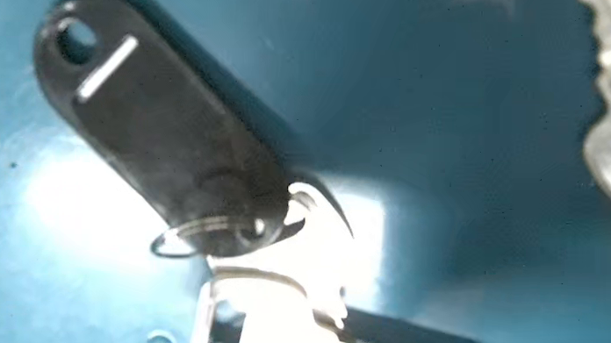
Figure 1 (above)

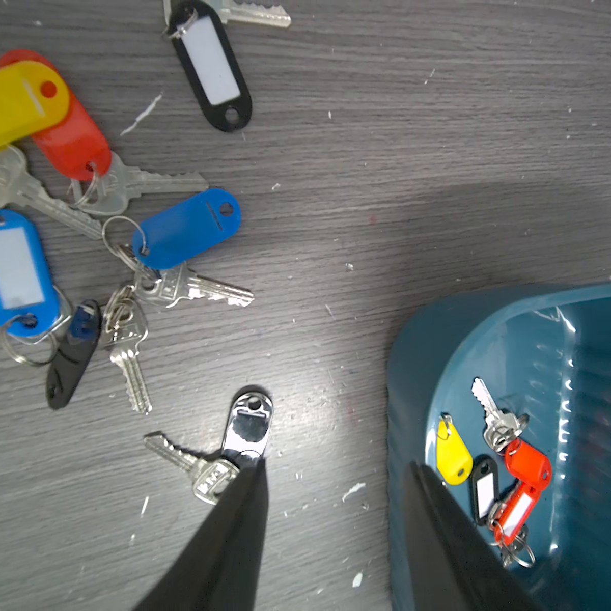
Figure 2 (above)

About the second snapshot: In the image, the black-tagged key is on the left.
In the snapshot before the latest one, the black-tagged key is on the left.
